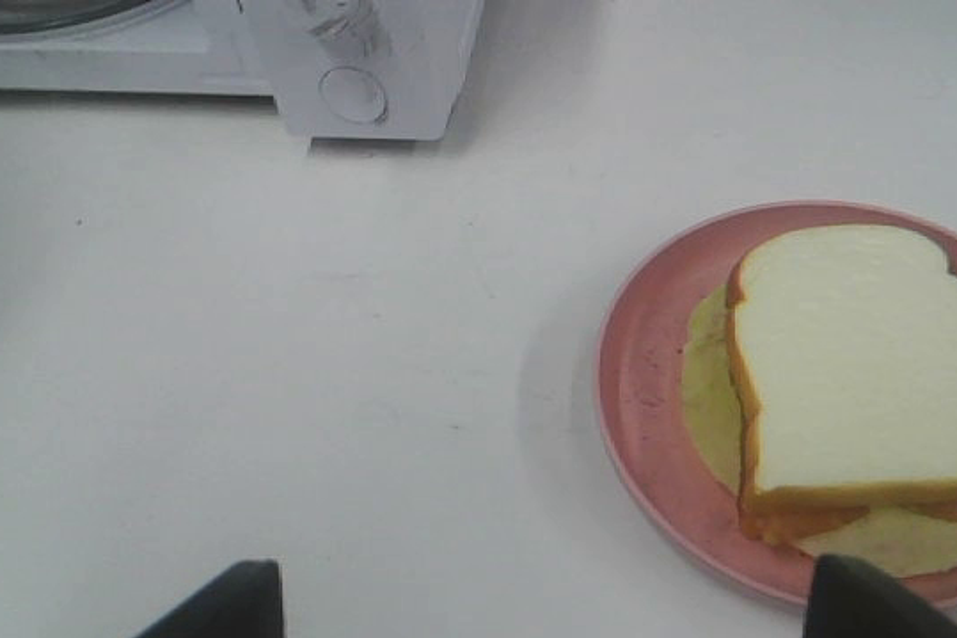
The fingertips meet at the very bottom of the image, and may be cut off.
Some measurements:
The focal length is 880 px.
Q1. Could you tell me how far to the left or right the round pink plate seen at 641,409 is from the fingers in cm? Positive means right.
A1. 5.0

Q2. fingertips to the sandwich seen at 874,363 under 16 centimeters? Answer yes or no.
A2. No

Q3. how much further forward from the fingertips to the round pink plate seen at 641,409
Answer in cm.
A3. 26.4

